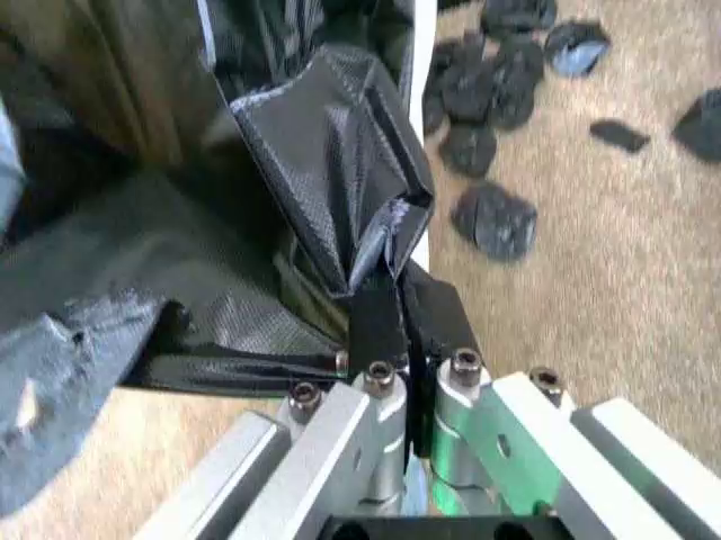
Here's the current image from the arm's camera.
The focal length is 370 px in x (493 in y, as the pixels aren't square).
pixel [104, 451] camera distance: 0.442 m
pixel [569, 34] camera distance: 0.451 m
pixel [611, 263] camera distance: 0.355 m
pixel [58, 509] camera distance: 0.437 m
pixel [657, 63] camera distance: 0.407 m
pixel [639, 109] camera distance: 0.400 m
